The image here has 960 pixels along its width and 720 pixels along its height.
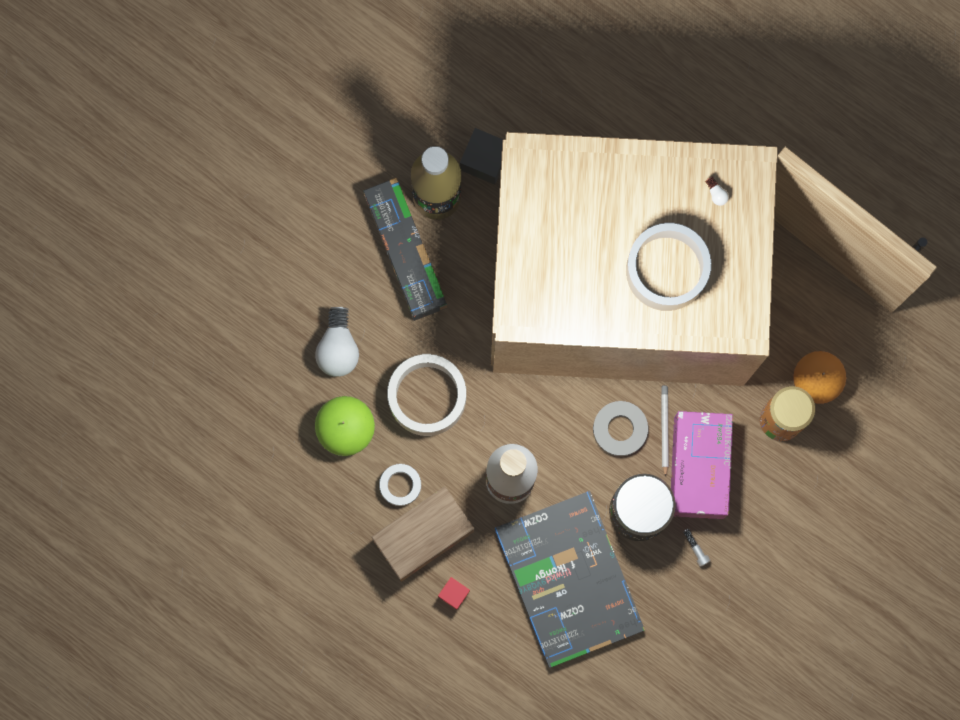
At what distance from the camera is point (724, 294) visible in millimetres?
3218

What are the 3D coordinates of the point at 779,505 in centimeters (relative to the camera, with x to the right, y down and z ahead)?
(36.7, 17.8, 348.4)

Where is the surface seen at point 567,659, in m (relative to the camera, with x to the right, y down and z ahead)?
(0.106, 0.363, 3.443)

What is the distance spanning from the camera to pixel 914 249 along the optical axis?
10.585 ft

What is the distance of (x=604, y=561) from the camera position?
345.8 centimetres

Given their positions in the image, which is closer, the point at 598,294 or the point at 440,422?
the point at 598,294

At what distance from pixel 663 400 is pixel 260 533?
1.706ft

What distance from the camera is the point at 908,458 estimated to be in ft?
11.457

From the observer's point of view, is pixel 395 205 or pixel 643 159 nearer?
pixel 643 159

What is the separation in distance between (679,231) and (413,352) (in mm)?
467

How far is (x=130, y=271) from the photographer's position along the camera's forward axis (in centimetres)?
351.7

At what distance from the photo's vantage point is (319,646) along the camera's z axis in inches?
136.20

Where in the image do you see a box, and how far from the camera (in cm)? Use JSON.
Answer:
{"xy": [405, 249], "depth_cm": 348.2}

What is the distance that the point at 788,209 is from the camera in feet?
11.245

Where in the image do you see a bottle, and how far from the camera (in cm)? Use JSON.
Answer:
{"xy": [436, 184], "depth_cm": 335.8}

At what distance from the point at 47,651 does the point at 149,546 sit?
17.7cm

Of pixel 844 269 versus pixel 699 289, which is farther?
pixel 844 269

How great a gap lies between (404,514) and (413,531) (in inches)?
0.91

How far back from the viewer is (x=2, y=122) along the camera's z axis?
3.540 meters
